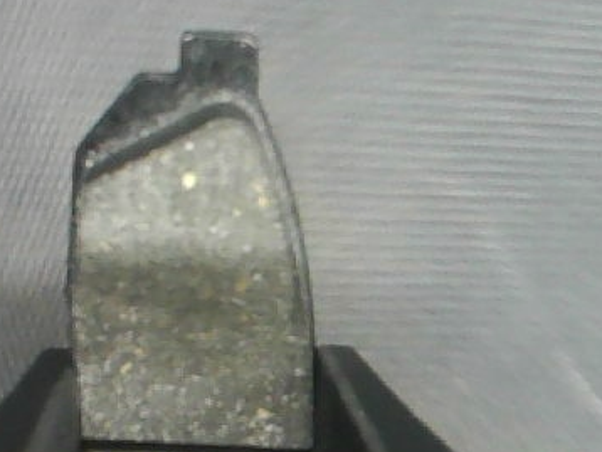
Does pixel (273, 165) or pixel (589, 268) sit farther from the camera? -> Pixel (589, 268), it's more distant.
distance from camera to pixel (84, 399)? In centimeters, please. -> It's 10.6 centimetres away.
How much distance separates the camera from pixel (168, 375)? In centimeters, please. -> It's 10.9 centimetres away.
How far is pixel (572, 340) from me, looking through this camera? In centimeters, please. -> The camera is 17.2 centimetres from pixel (572, 340).
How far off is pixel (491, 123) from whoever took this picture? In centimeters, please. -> 16.0 centimetres.
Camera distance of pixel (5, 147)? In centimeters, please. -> About 12.8 centimetres.
